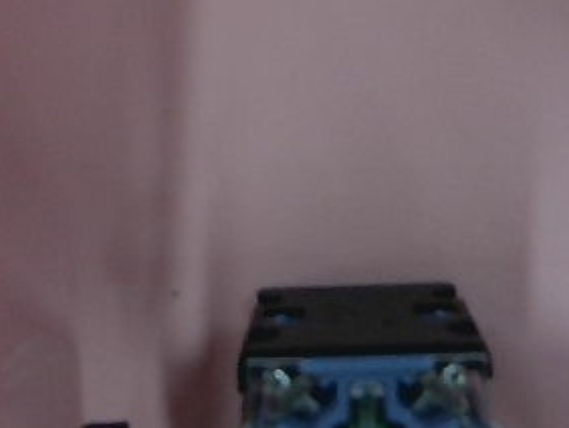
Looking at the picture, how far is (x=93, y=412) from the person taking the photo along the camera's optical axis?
16.1cm

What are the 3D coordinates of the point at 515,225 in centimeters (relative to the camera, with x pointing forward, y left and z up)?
(15.4, -3.8, -0.2)

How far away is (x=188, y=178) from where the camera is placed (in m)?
0.151

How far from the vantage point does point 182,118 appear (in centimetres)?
14.8

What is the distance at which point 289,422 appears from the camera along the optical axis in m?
0.132

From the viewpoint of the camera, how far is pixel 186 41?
14.5 cm

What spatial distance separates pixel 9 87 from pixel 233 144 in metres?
0.036

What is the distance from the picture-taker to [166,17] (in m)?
0.144

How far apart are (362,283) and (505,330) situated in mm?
25

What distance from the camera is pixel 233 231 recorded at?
15.4 cm

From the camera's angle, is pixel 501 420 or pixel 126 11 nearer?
pixel 126 11

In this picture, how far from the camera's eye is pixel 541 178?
152 mm

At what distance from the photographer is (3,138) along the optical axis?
0.486ft

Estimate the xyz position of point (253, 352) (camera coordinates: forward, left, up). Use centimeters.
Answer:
(13.3, 0.4, -1.9)

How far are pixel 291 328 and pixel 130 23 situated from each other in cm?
5.3

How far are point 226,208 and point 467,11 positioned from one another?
0.050 metres

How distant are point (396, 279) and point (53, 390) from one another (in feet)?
0.195

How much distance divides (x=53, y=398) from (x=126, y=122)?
4.8 centimetres

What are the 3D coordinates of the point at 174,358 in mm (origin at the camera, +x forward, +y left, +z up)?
(159, 18, -24)
